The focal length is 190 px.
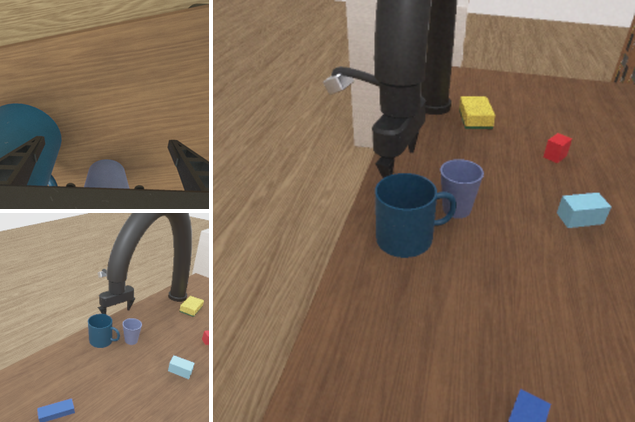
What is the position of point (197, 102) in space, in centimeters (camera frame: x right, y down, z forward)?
(10.1, -0.3, 20.5)

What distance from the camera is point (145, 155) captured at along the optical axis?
243mm

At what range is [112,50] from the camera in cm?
18.0

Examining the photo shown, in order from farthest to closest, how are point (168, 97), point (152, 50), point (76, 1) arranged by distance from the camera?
point (76, 1) > point (168, 97) > point (152, 50)

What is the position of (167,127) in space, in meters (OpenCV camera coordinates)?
(0.074, 0.027, 0.222)

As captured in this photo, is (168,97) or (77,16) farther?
(77,16)

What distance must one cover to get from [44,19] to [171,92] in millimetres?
811

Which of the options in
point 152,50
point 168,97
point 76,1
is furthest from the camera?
point 76,1

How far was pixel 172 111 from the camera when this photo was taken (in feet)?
0.693

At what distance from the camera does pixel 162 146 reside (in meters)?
0.236

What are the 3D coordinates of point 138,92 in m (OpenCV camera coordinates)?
(0.036, -0.013, 0.201)

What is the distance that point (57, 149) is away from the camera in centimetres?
21.6

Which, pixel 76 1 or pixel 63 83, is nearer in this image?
pixel 63 83

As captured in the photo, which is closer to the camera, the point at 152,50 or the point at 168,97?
the point at 152,50

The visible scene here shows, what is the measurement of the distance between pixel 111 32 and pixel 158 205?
0.472ft

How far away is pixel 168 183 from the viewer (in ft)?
0.877

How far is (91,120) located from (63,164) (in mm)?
83

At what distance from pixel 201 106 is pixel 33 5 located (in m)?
0.852

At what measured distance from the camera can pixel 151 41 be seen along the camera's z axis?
17.6cm

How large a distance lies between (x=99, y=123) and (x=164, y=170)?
11.6 centimetres

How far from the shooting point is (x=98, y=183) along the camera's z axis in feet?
0.686

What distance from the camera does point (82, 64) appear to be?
18.7 centimetres
